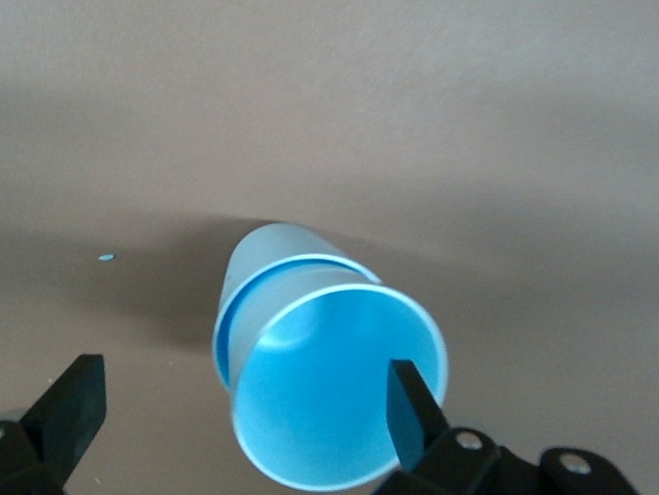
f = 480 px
Does the hand's line of travel pass the cup at a distance of 1 cm or less?
Nope
what depth is the cup at
A rough figure will do.
Approx. 26 cm
